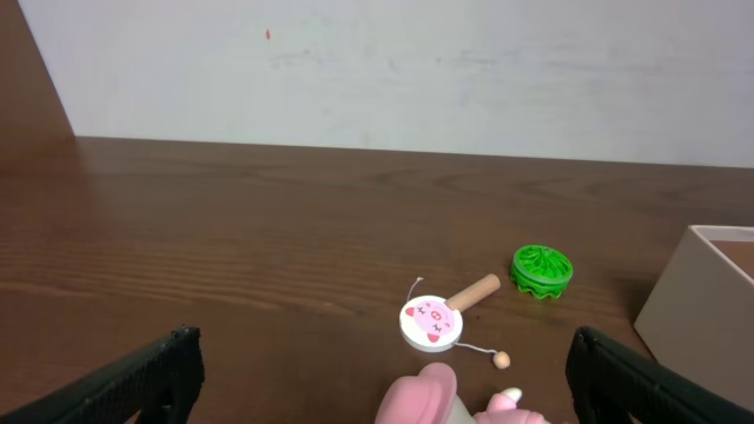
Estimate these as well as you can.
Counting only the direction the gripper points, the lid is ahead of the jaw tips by 212 mm.
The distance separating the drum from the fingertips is 215 mm.
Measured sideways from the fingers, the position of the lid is 144 mm right.
